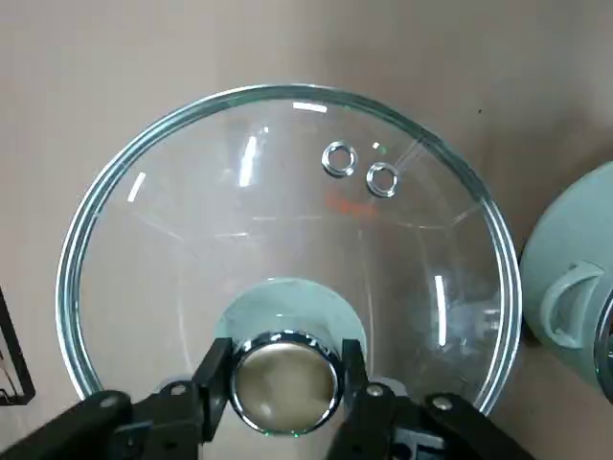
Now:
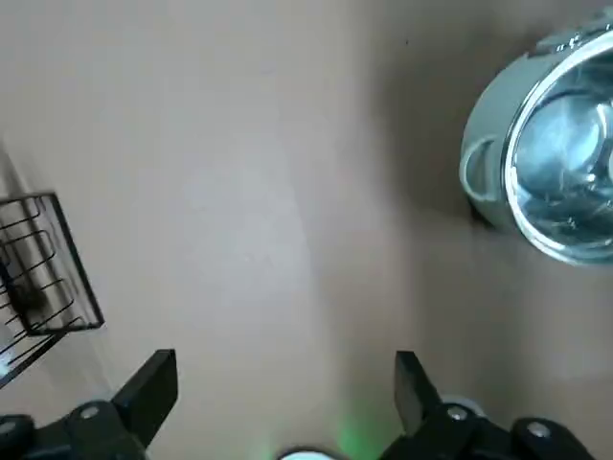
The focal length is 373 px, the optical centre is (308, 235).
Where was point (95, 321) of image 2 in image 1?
[21, 392]
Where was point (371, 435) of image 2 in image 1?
out of view
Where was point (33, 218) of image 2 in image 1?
out of view
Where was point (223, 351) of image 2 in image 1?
hidden
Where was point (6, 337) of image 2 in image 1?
out of view
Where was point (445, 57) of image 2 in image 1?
[523, 137]
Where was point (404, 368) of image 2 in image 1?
on the gripper
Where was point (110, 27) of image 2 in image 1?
[85, 26]
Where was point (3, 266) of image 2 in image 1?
out of view
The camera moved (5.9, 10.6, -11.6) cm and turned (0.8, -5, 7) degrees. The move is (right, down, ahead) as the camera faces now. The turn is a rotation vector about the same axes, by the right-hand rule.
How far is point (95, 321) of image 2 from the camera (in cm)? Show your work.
Match in image 1: (21, 392)
Lens distortion: small
With the camera's turn undone = (21, 392) rotated by (-0.8, 5, -7) degrees = (88, 419)
Disparity in y = 419 - 321 = 98 px
Pixels from centre = 419 - 235 = 184 px
Depth = (focal length * move down - pixels from centre * move ahead) / disparity = (373 * 10.6 - 184 * (-11.6)) / 98 = (3953.8 - (-2134.4)) / 98 = 6088.2 / 98 = 62.1 cm
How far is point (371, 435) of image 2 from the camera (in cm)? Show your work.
Match in image 1: out of view, so can't triangulate
Depth ~ 66.0 cm
